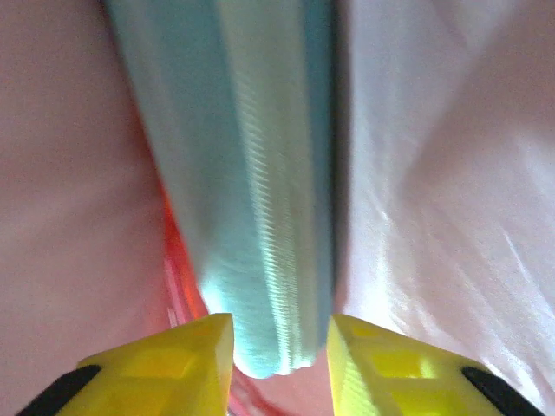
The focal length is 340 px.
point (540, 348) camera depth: 12.5 cm
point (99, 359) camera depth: 6.7 cm
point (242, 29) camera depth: 8.3 cm
